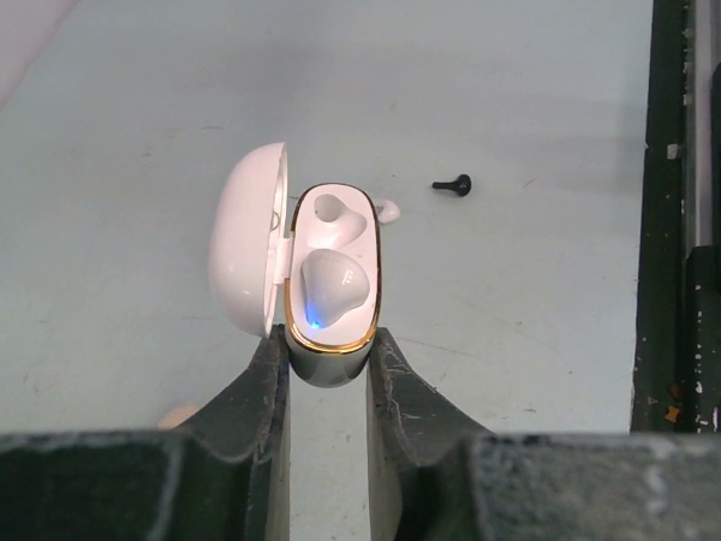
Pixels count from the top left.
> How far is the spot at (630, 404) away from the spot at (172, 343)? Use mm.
328 mm.
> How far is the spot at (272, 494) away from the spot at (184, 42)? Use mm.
642 mm.
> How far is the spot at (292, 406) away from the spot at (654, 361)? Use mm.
317 mm.
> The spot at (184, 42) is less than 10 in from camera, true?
Nope.
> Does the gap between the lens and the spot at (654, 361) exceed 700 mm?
Nope.
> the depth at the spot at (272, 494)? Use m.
0.060 m.
